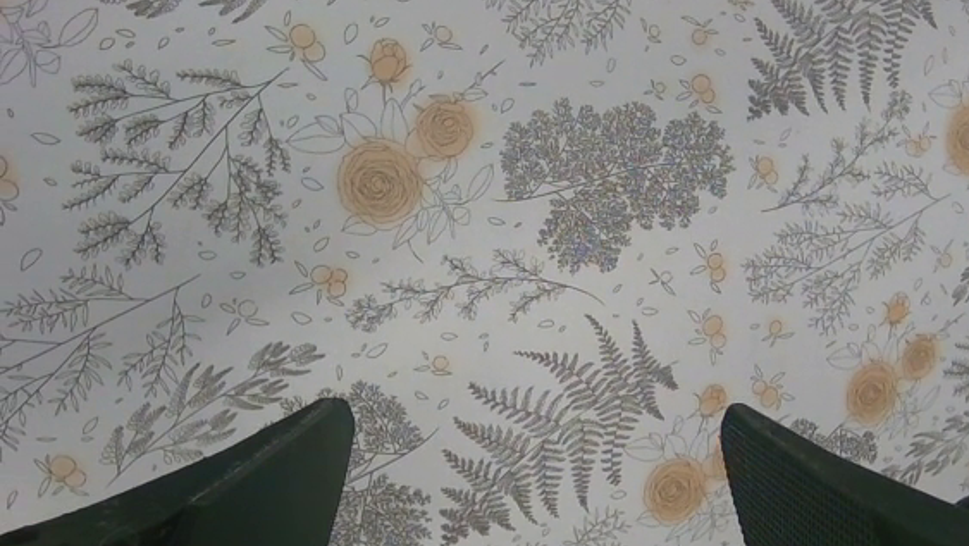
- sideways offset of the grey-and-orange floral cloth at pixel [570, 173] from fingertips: 0.7 inches to the right
